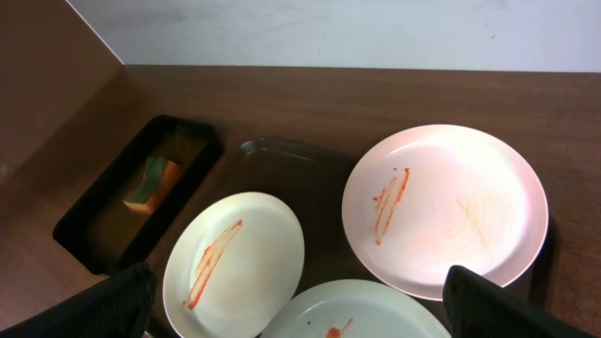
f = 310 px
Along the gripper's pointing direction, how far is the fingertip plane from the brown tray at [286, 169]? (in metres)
0.329 m more.
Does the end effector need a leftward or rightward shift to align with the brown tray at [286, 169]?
Left, no doubt.
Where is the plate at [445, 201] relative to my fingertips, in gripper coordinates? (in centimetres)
Shift 15.5 cm right, 9.5 cm down and 20.7 cm forward.
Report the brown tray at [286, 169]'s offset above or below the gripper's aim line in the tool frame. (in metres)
Shift 0.114 m down.
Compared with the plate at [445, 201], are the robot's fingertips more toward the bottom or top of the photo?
The robot's fingertips are nearer the bottom of the photo than the plate at [445, 201].
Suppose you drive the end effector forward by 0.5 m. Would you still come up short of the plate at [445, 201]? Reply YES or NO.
NO
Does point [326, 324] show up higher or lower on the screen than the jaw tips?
Point [326, 324] is lower in the image.
